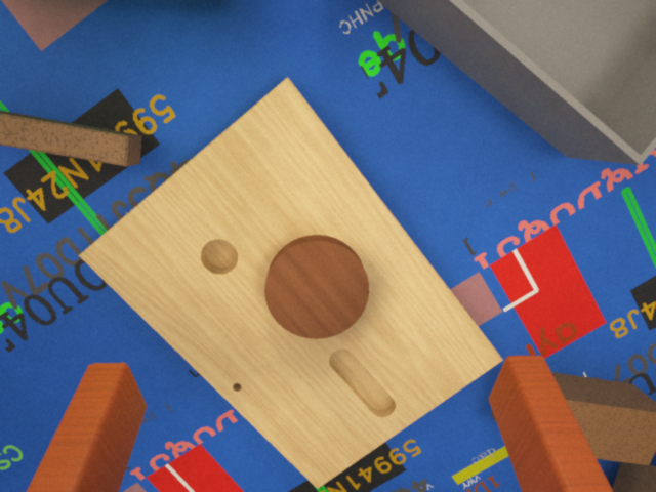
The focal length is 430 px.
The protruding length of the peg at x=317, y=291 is 0.011 m.
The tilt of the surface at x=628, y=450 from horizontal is 0 degrees.
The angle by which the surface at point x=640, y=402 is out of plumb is 0 degrees.
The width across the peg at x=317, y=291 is 0.044 m.
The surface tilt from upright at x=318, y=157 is 90 degrees.
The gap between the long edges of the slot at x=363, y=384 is 0.012 m.
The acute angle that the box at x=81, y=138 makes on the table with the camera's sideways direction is 10 degrees.
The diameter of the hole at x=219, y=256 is 0.016 m.
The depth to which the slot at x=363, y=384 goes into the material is 0.006 m.
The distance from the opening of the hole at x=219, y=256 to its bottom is 0.009 m.
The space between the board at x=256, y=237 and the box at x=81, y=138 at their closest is 0.013 m.
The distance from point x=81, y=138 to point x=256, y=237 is 0.076 m.
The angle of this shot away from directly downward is 16 degrees.
